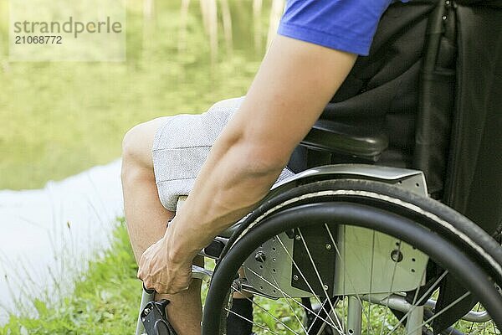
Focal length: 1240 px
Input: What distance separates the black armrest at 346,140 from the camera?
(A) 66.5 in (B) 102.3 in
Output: B
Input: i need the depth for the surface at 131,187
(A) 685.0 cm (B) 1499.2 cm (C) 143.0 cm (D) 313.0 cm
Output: D
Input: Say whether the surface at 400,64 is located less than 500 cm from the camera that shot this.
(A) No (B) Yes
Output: B
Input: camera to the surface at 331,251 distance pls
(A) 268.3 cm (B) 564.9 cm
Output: A
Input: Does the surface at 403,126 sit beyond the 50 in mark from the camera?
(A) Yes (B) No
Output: A
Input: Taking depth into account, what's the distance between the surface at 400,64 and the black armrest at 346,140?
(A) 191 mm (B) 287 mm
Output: A
